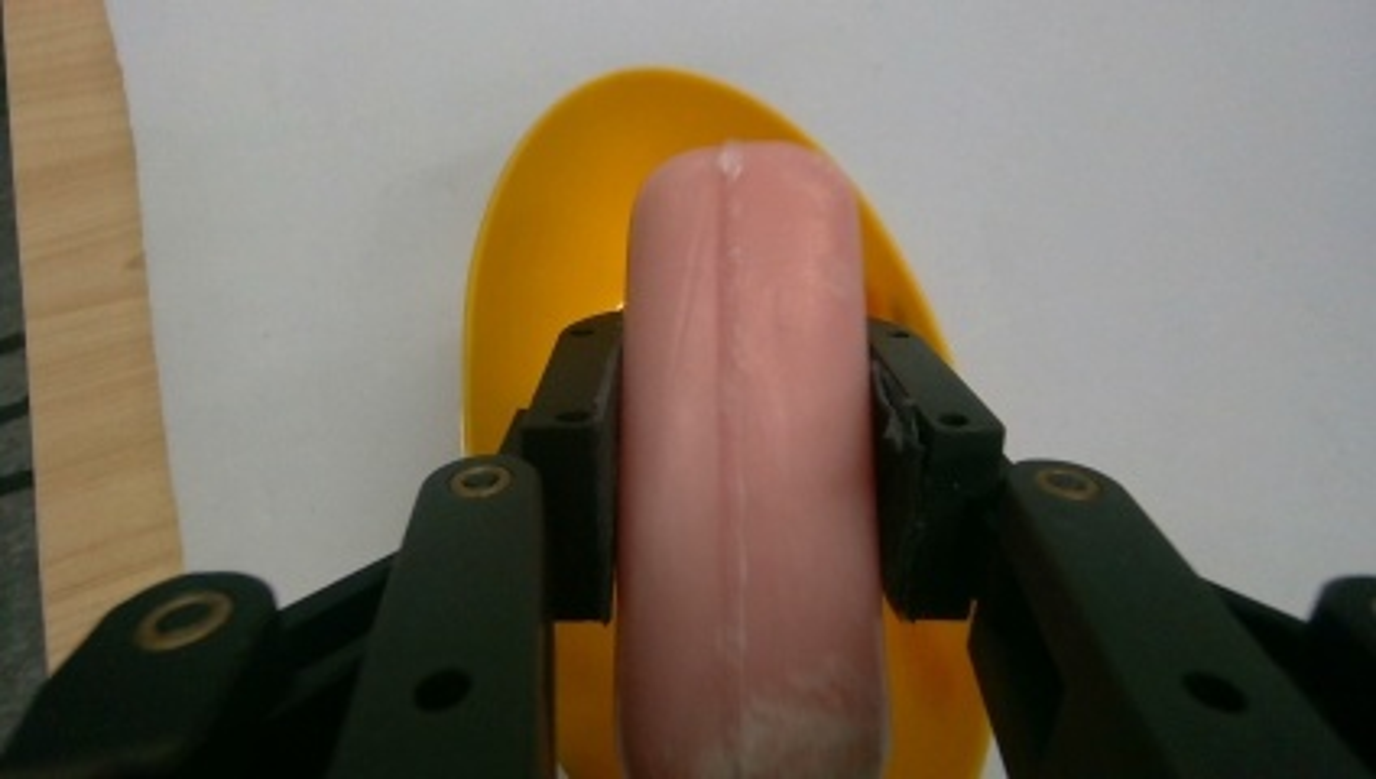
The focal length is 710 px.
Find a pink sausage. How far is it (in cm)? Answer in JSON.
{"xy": [748, 546], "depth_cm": 6.9}
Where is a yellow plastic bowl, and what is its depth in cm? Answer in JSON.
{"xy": [644, 115], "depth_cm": 12.3}
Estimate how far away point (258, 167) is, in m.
0.172
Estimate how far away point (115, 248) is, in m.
0.182
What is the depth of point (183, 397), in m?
0.153
